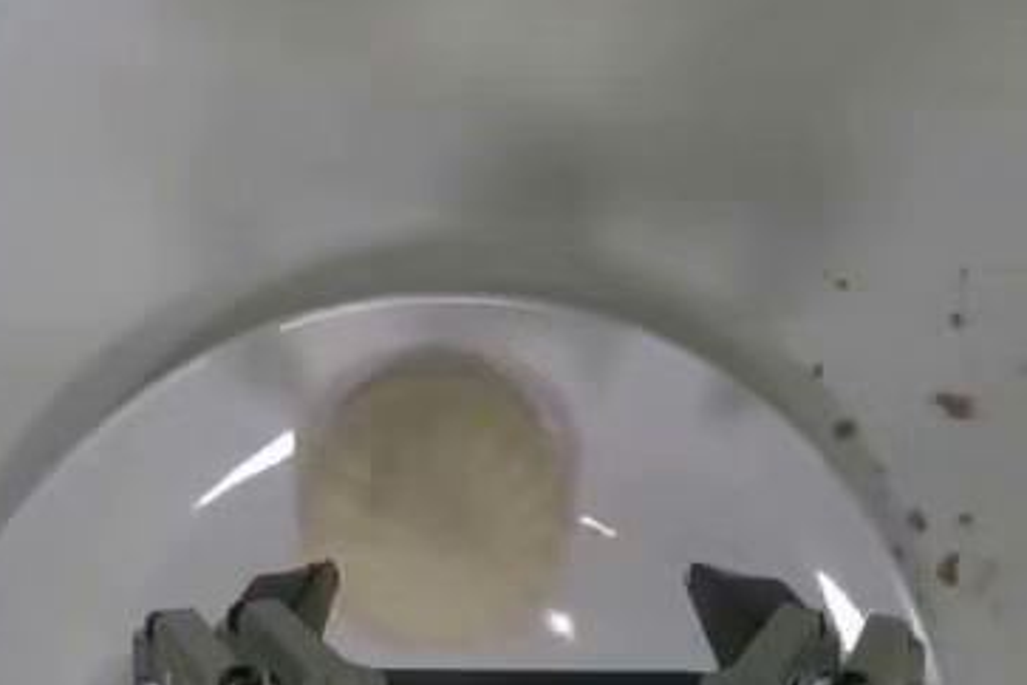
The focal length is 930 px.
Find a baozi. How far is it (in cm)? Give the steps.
Position in the image: (434, 468)
Opposite edges: (432, 349), (432, 649)
Apparent size = 649 - 349 = 300 px
Physical size ~ 9.1 cm
Depth = focal length * physical size / apparent size = 930 * 9.1 / 300 = 28.2 cm
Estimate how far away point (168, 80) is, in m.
0.288
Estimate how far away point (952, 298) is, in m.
0.304
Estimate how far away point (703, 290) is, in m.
0.298
